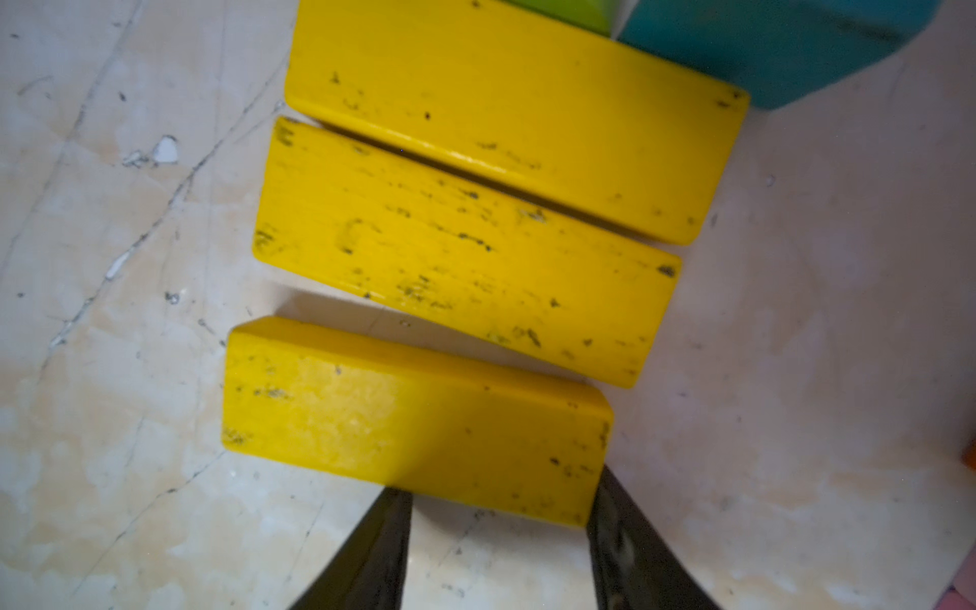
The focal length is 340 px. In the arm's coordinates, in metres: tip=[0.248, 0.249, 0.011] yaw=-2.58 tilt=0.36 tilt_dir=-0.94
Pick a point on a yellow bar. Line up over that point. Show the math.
Yellow bar: at (455, 428)
Spot straight below the gripper: (492, 496)
Error right in the image ≈ -0.008 m
Error up in the image ≈ 0.024 m
Image right, in the arm's axes = (cos(yaw), sin(yaw)) = (cos(-2.58), sin(-2.58)) = (-0.846, -0.533)
Image up, in the arm's axes = (-sin(yaw), cos(yaw)) = (0.533, -0.846)
Move = error right × image right + error up × image up = -0.008 × (-0.846, -0.533) + 0.024 × (0.533, -0.846) = (0.020, -0.016) m
New position = tip + move = (0.248, 0.249) + (0.020, -0.016) = (0.268, 0.233) m
Distance to move = √(0.020² + (-0.016)²) = 0.026 m
Lined up to begin with (within 0.02 m)? 0.026 ≥ 0.02, so no
